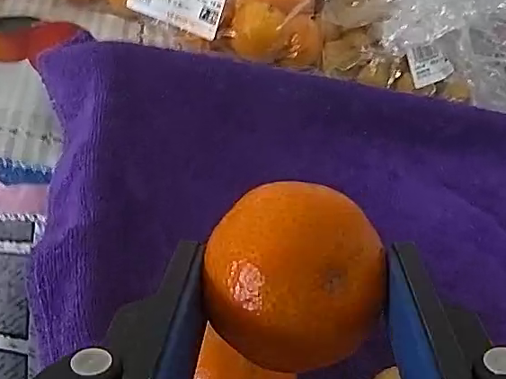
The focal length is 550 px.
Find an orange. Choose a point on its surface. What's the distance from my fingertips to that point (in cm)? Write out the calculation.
Where the fingertips would meet: at (294, 261), depth: about 13.1 cm
Orange: at (292, 288), depth: about 10.1 cm
Forward = object depth - fingertip depth = 10.1 - 13.1 = -3.0 cm
Right of the fingertips: about 0.0 cm
Down from the fingertips: about -0.2 cm
Total distance = sqrt(forward^2 + right^2 + down^2) = sqrt((-3.0)^2 + 0.0^2 + (-0.2)^2) = 3.0 cm
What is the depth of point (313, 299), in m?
0.101
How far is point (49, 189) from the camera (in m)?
0.192
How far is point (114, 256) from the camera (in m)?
0.174
